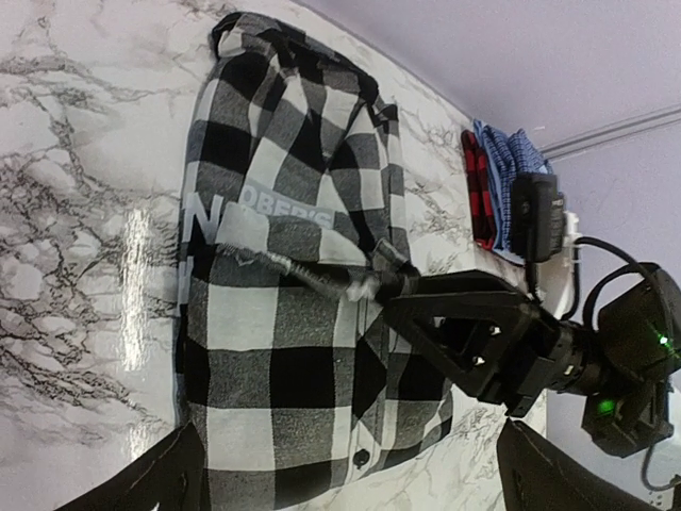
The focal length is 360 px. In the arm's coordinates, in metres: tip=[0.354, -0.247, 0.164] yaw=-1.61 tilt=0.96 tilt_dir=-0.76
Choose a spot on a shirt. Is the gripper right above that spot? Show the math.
Shirt: pixel (311, 398)
Where the gripper would land: (206, 399)
Error right in the picture ~ 0.063 m
Error up in the picture ~ -0.002 m
Picture right, in the arm's axes = (cos(yaw), sin(yaw)) = (cos(-1.61), sin(-1.61)) = (-0.039, -0.999)
Picture up, in the arm's axes = (-sin(yaw), cos(yaw)) = (0.999, -0.039)
Move = error right * picture right + error up * picture up = 0.063 * (-0.039, -0.999) + (-0.002) * (0.999, -0.039) = (-0.004, -0.063) m
New position = tip + move = (0.354, -0.247) + (-0.004, -0.063) = (0.350, -0.310) m
Distance to move = sqrt((-0.004)**2 + (-0.063)**2) = 0.063 m
Lined up (within 0.02 m)? 0.063 >= 0.02, so no
